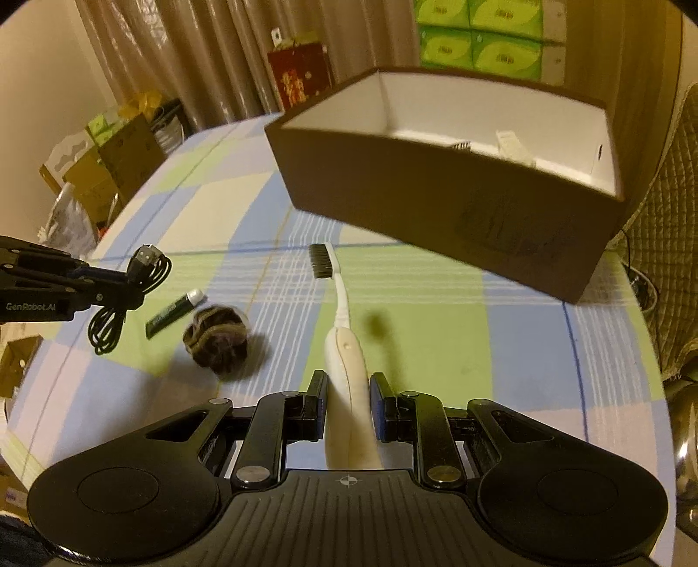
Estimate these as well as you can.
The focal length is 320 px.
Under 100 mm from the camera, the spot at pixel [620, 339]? no
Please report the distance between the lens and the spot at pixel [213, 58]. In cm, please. 111.8 cm or so.
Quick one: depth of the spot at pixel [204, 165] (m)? Looks like 0.564 m.
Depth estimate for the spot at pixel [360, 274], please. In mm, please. Roughly 313 mm from the viewpoint.
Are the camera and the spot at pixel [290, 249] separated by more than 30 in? no
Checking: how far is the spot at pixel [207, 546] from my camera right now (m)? That's 0.037 m.
